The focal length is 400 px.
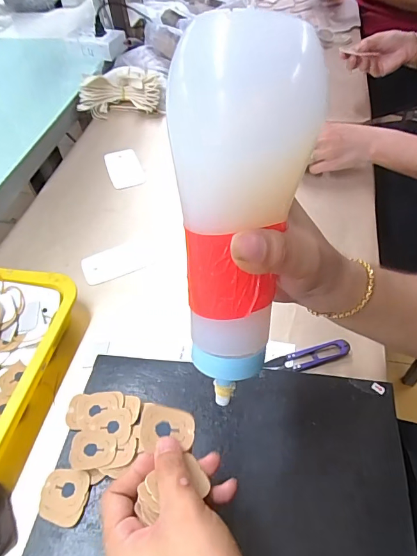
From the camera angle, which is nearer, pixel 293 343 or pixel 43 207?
pixel 293 343

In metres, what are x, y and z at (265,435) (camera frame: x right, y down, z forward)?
(0.052, 0.145, 0.361)

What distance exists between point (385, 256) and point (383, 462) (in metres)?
0.453

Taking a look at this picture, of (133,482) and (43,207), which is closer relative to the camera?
(133,482)

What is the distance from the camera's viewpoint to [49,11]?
108.2 cm

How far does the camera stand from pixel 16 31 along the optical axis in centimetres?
110.0

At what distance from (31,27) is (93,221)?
83.6cm

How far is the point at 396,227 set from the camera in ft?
2.267

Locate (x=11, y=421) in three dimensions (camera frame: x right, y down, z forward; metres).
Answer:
(-0.193, 0.141, 0.391)

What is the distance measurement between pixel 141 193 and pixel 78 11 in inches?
30.77

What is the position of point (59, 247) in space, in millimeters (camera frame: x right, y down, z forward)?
(-214, -44, 571)

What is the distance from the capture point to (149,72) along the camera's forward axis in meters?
0.794

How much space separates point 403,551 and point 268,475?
0.113 m

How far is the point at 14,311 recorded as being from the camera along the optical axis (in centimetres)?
46.7

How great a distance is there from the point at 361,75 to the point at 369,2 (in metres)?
0.382

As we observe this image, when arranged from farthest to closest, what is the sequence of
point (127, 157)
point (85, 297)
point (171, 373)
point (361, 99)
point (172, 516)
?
point (361, 99) → point (127, 157) → point (85, 297) → point (171, 373) → point (172, 516)

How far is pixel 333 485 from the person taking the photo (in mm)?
331

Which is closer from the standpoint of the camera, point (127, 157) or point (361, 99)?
point (127, 157)

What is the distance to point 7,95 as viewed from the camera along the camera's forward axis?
0.951 metres

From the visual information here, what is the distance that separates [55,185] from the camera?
663 mm

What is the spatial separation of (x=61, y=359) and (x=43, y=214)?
27.8 centimetres

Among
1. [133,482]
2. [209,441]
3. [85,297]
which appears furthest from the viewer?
[85,297]

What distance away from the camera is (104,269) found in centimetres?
52.7
